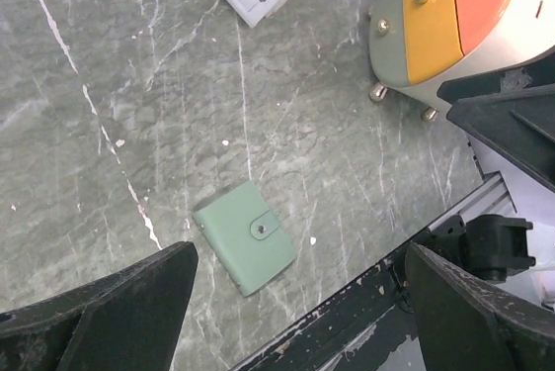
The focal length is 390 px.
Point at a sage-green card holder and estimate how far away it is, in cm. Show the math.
Location: (247, 236)
Edge pixels: (222, 197), (273, 277)
Size in the image = √((273 − 222)² + (277 − 197)²) = 95 px
Real size ≈ 10.3 cm
Distance = focal length × real size ÷ size in the image = 390 × 10.3 ÷ 95 = 42.3 cm
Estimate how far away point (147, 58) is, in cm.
41.4
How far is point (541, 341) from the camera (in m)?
0.066
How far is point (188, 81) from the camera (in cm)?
43.6
